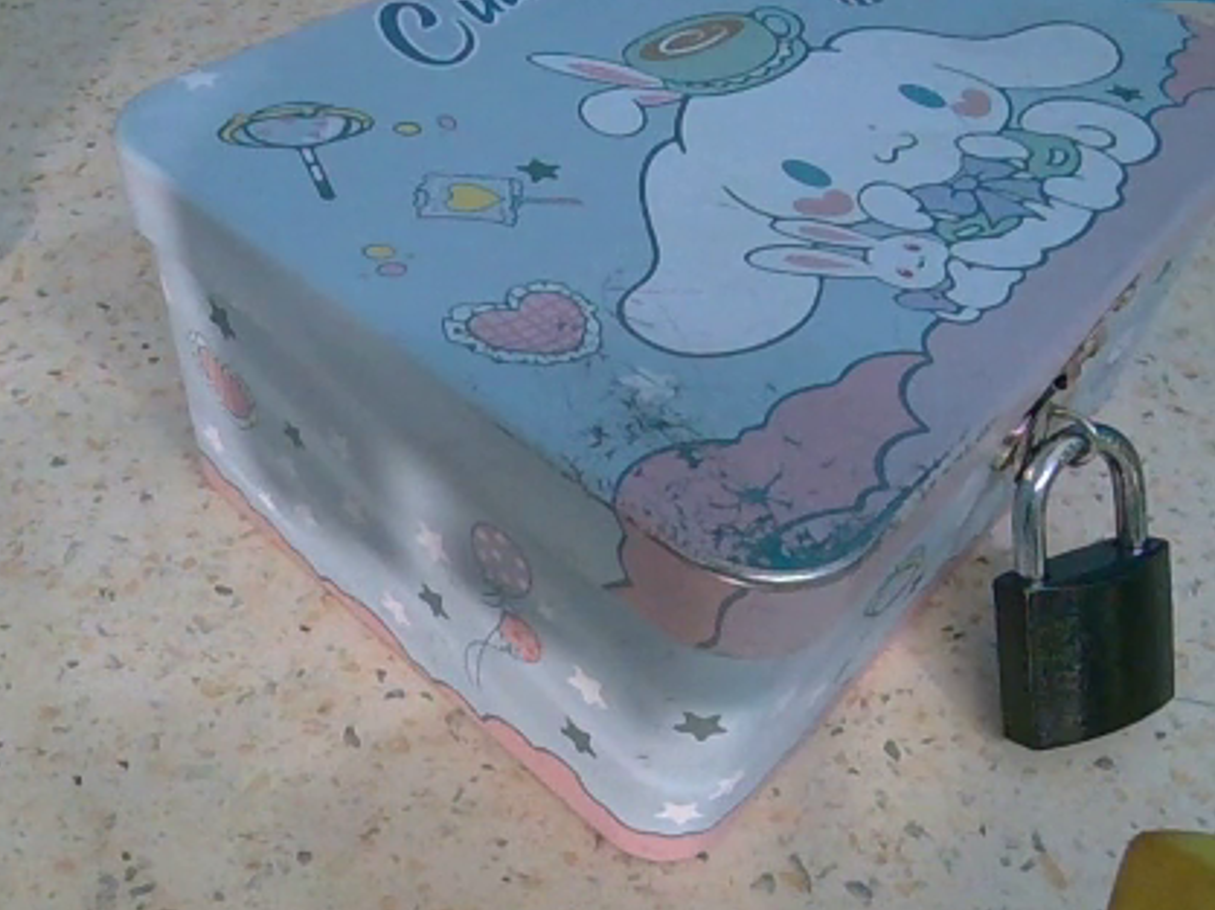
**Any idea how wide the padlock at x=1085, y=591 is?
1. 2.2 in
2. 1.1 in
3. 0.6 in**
2. 1.1 in

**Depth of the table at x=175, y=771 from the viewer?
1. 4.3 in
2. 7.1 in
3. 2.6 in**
2. 7.1 in

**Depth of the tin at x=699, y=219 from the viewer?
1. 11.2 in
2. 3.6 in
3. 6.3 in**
3. 6.3 in

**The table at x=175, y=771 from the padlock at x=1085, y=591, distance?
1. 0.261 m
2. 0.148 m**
2. 0.148 m

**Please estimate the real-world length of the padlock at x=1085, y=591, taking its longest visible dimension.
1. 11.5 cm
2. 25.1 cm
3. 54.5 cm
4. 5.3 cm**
4. 5.3 cm

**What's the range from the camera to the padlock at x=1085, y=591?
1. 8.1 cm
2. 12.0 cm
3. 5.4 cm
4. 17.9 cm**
4. 17.9 cm

